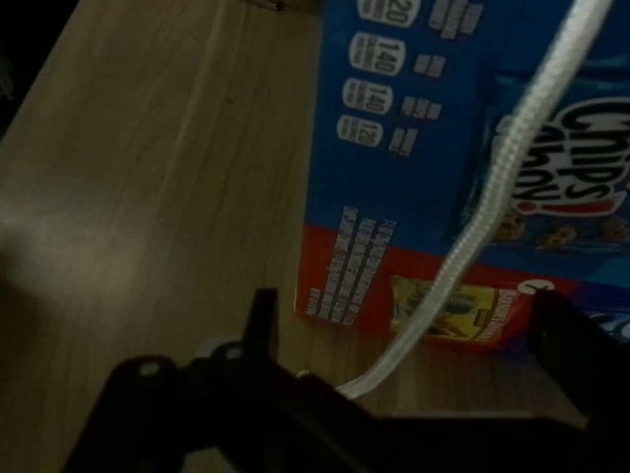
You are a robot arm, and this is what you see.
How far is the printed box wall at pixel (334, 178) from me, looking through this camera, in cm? 16.6cm.
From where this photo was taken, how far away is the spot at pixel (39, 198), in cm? Estimated at 31.9cm.
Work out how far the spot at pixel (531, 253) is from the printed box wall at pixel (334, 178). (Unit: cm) That's roughly 8.2cm.
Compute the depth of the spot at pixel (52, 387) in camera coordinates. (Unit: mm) 263mm or so.
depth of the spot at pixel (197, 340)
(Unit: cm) It's about 28.5cm away.
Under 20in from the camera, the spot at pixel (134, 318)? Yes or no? Yes
